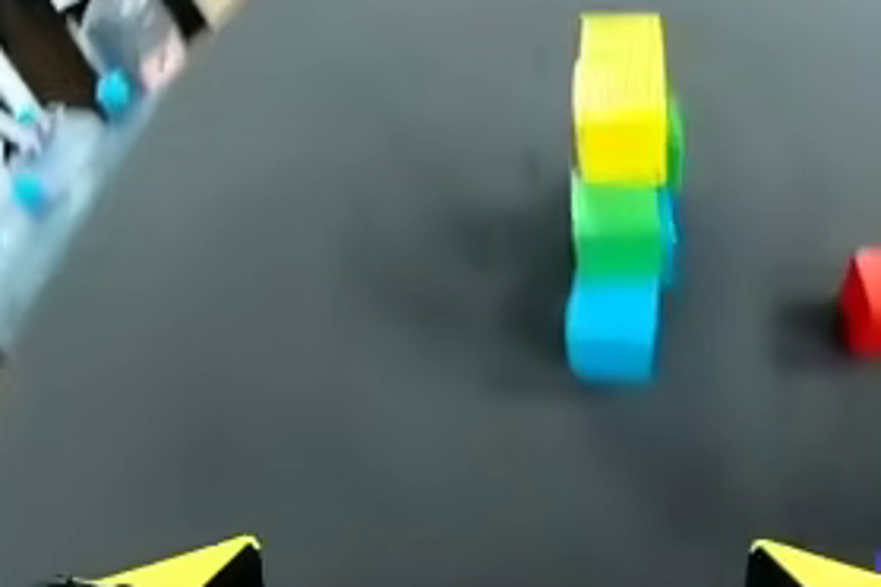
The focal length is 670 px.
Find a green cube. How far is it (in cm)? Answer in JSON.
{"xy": [614, 222], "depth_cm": 21.9}
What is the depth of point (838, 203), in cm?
28.2
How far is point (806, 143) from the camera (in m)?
0.308
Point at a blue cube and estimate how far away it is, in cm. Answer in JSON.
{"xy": [614, 310], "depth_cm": 23.2}
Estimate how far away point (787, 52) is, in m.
0.355
